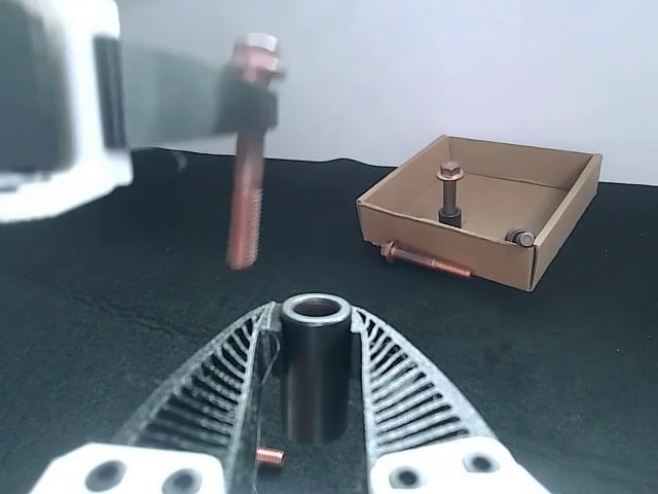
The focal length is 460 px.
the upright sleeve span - 43 mm
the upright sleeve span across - 19 mm
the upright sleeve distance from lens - 126 mm
